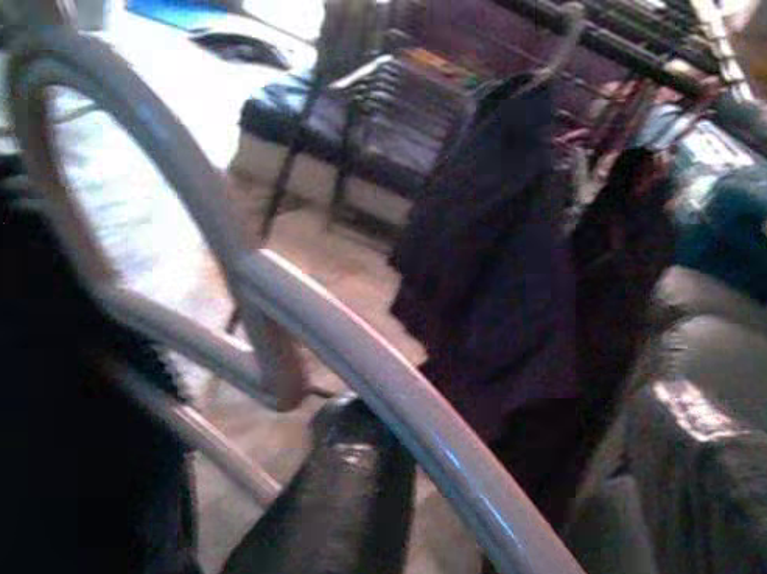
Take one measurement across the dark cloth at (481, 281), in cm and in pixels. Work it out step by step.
Real size ≈ 26.0 cm
Endpoints: (463, 135), (500, 432)
Apparent size = √((500 - 463)² + (432 - 135)²) = 299 px
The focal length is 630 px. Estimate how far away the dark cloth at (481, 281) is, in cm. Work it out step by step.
Depth = focal length × real size / apparent size = 630 × 26.0 / 299 = 54.8 cm
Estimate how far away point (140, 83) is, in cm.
9.4
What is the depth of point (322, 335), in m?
0.085
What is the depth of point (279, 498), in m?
0.071
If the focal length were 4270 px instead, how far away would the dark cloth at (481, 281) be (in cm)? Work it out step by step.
Depth = focal length × real size / apparent size = 4270 × 26.0 / 299 = 371.3 cm
